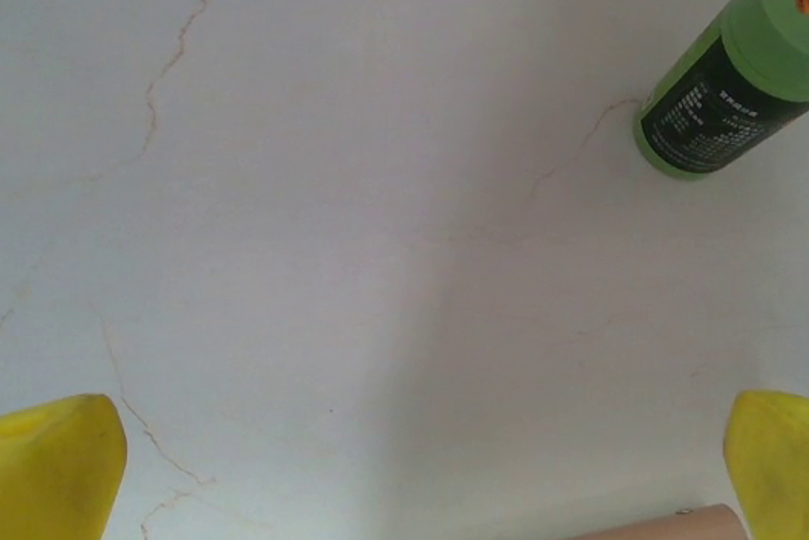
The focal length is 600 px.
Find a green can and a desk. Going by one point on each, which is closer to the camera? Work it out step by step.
Green can: at (757, 63), depth ≈ 20.0 cm
Desk: at (382, 140), depth ≈ 28.2 cm
Compare the depths: 20.0 < 28.2
Closer to the camera: green can
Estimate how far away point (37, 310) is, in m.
0.25
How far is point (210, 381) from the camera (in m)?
0.24
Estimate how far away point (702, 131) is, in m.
0.24
